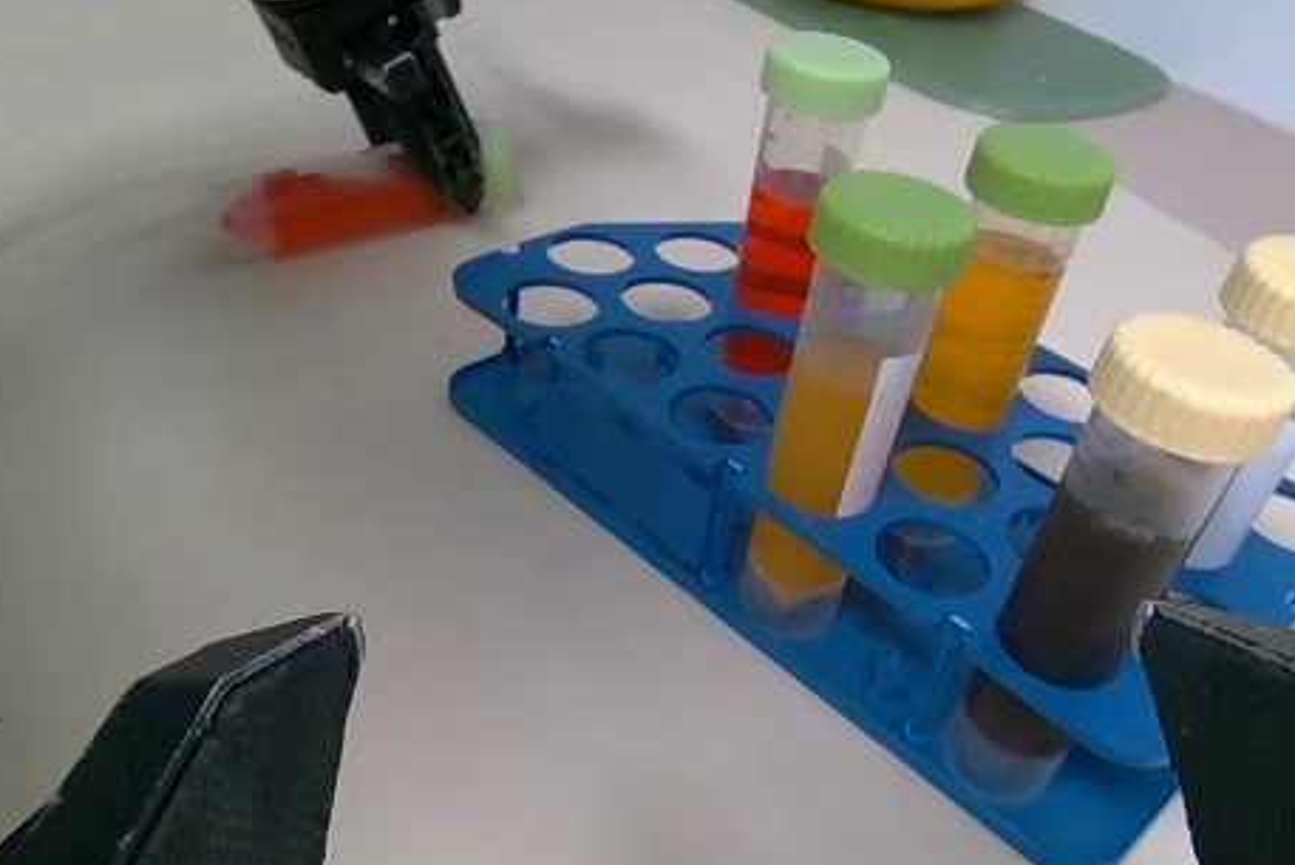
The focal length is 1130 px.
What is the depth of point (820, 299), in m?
0.247
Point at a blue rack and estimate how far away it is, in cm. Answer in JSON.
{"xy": [619, 404], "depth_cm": 29.6}
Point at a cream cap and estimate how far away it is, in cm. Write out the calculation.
Pixel: (1185, 384)
Opposite edges: (1105, 344), (1280, 431)
Size in pixels = sqrt((1280 - 1105)**2 + (431 - 344)**2) = 195 px
True size ~ 3.4 cm
Depth = focal length * true size / size in pixels = 1130 * 3.4 / 195 = 19.7 cm
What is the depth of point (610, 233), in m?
0.371
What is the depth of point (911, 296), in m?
0.237
